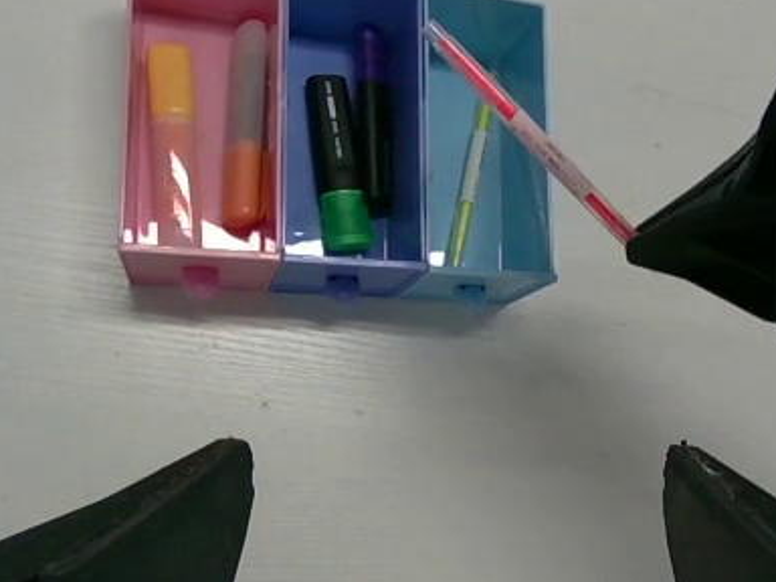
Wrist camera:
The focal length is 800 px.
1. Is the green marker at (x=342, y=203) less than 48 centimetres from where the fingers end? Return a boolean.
true
